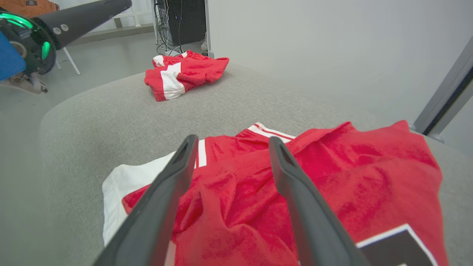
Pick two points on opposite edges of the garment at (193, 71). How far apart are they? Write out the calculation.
Real size ≈ 17.8 cm
Edges: (144, 81), (226, 65)
Size in the image = √((226 − 144)² + (81 − 65)²) = 84 px
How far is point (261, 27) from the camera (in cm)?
75.2
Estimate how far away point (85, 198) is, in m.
0.19
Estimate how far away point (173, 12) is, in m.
1.75
